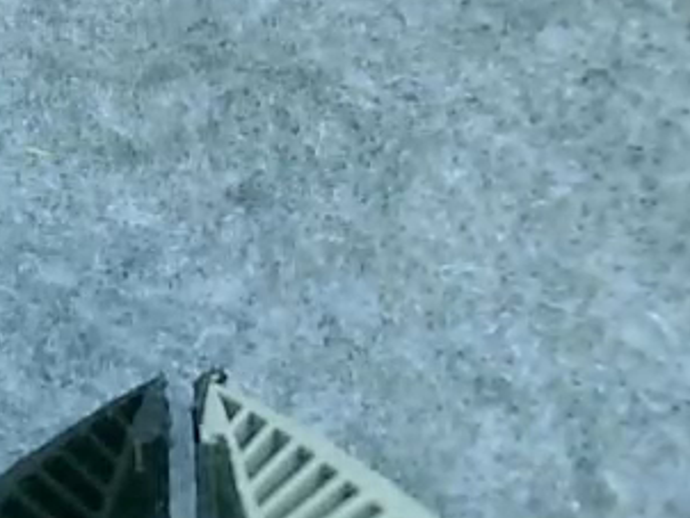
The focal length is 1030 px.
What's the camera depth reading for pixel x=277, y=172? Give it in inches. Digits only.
5.3
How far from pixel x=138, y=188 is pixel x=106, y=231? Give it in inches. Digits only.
0.3
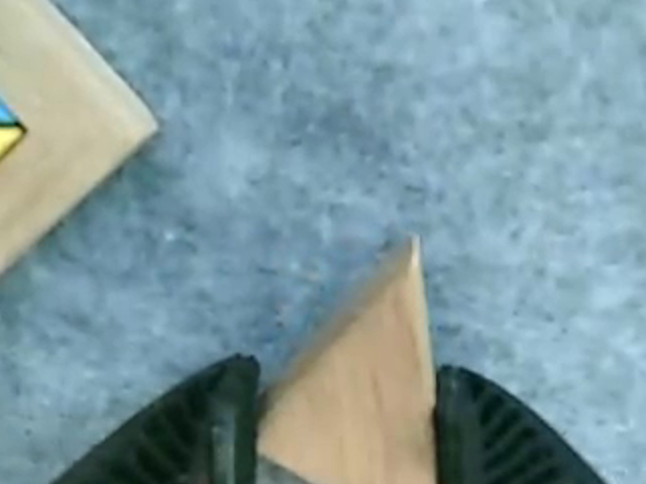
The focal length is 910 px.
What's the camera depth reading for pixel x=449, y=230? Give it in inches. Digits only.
4.7
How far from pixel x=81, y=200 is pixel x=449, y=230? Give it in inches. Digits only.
1.9
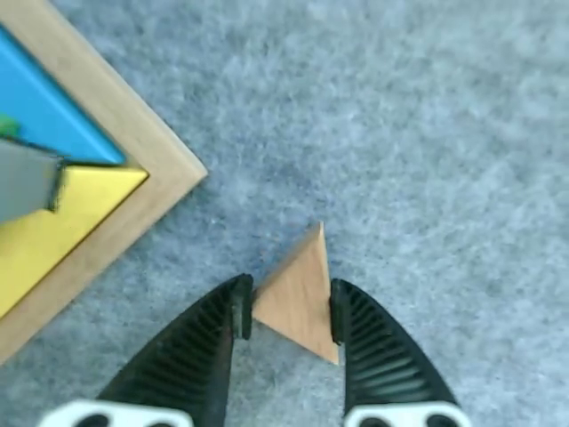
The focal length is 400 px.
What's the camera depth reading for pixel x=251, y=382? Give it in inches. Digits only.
5.3
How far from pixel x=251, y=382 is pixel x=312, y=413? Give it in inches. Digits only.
0.9
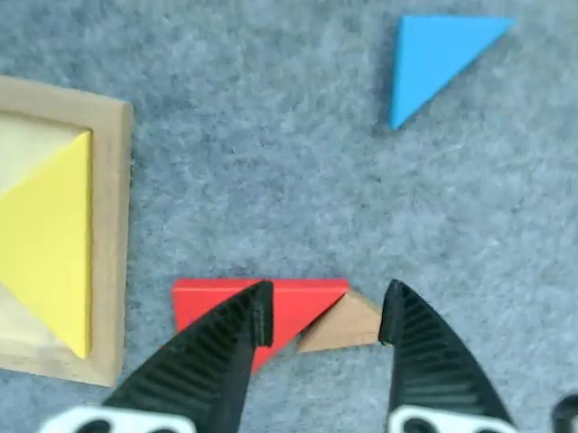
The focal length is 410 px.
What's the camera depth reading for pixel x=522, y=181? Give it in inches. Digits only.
5.7
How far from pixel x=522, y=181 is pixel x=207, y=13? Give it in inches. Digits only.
4.8
